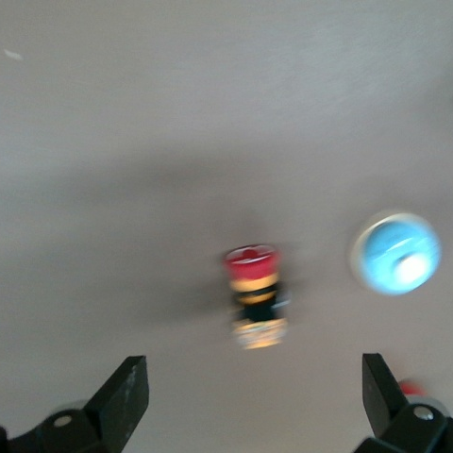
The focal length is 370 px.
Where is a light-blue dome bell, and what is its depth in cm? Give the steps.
Location: (394, 257)
Endpoints: (395, 214), (395, 294)
Span in pixels = 294 − 214 = 80 px
Physical span ≈ 6.3 cm
Depth = focal length × physical span ÷ span in pixels = 370 × 6.3 ÷ 80 = 29.1 cm
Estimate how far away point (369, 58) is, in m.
0.262
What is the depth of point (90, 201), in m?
0.275
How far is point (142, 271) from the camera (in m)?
0.293
